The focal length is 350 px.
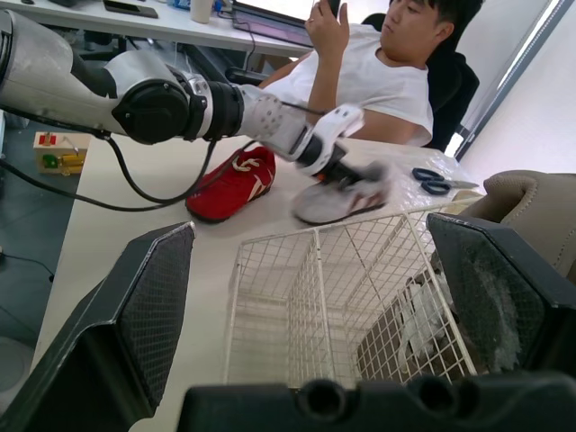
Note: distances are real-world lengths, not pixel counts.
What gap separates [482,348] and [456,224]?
0.098 feet

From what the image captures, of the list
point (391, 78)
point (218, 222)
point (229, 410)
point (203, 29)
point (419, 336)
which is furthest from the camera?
point (203, 29)

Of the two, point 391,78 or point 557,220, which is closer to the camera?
point 557,220

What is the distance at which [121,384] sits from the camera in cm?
6.4

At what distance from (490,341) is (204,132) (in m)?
0.346

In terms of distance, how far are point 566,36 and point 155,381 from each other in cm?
118.3

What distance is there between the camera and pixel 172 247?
84 mm

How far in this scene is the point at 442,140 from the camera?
102.6cm

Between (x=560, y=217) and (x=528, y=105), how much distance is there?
0.976 m

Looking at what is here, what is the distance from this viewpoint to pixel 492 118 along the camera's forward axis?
1.006 meters

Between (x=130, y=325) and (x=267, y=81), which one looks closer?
(x=130, y=325)

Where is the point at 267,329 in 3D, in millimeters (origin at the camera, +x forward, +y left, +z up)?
(383, 19, -129)

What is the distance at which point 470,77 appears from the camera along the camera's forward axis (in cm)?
97.8

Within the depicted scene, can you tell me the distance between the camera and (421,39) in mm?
889

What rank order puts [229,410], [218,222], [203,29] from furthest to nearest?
[203,29] → [218,222] → [229,410]

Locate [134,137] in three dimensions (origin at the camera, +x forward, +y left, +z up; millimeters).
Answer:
(323, 139, 70)

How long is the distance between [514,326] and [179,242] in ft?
0.253

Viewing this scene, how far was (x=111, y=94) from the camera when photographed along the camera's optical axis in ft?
0.969

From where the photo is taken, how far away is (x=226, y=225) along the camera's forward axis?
48.3 centimetres

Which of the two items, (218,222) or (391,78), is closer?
(218,222)

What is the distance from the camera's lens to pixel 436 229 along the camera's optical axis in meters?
0.102

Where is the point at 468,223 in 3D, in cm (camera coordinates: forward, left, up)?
(8.3, -4.5, -0.3)

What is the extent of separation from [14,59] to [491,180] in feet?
1.060
